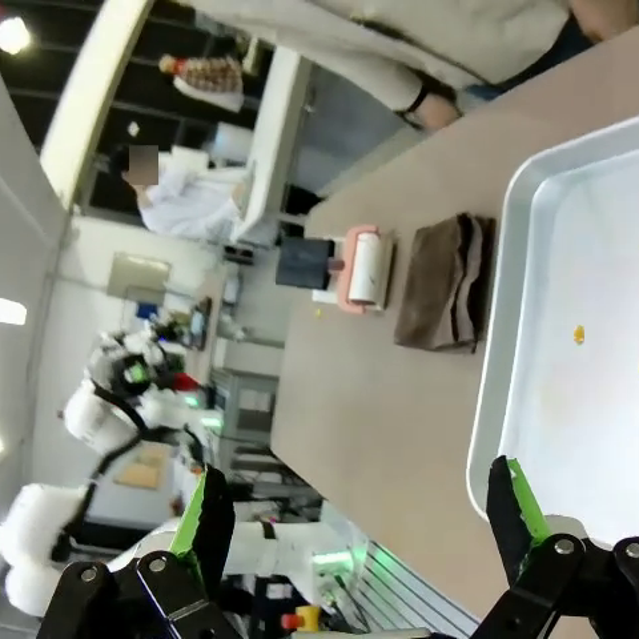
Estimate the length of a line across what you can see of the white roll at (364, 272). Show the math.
Real size: about 10.2 cm
Opposite edges: (361, 301), (370, 234)
Size in pixels = sqrt((370 - 361)^2 + (301 - 234)^2) = 68 px
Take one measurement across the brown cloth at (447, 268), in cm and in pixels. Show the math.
Real size: about 16.6 cm
Opposite edges: (435, 350), (456, 216)
Size in pixels = sqrt((456 - 435)^2 + (350 - 216)^2) = 136 px
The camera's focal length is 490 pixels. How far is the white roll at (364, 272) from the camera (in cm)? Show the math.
Distance = focal length * real size / size in pixels = 490 * 10.2 / 68 = 73.5 cm
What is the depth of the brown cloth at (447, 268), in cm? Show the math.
Distance = focal length * real size / size in pixels = 490 * 16.6 / 136 = 59.8 cm
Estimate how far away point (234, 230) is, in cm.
218.4
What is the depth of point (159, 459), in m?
2.98
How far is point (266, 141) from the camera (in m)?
2.02
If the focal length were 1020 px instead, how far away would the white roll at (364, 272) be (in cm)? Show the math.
Distance = focal length * real size / size in pixels = 1020 * 10.2 / 68 = 153.0 cm
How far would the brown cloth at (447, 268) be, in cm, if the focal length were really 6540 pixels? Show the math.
Distance = focal length * real size / size in pixels = 6540 * 16.6 / 136 = 798.3 cm
